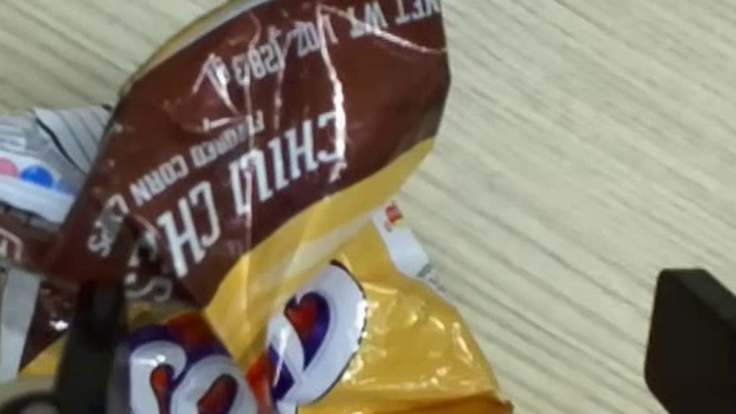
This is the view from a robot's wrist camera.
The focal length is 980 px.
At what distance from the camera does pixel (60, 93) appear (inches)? 8.2in.
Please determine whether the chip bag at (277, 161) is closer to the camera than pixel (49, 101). Yes.
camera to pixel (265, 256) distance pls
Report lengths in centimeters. 15.9cm.
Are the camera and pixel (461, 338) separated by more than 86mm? Yes.
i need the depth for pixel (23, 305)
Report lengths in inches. 7.3in.
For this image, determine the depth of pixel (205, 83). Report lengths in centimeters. 15.6cm.
